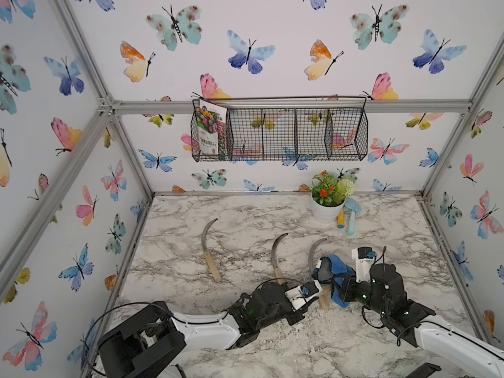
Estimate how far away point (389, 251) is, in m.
1.049
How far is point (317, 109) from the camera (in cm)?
94.3
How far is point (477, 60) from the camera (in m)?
0.860
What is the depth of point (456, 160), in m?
1.072
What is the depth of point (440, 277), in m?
0.982
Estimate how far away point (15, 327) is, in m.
0.649
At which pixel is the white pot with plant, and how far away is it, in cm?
(329, 195), 102.7 cm
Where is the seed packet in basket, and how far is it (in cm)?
(209, 117), 89.4 cm
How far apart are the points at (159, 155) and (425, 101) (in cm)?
96.8
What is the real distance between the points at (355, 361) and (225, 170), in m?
0.831
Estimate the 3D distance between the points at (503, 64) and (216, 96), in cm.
85.8
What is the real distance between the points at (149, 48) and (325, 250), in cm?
83.6
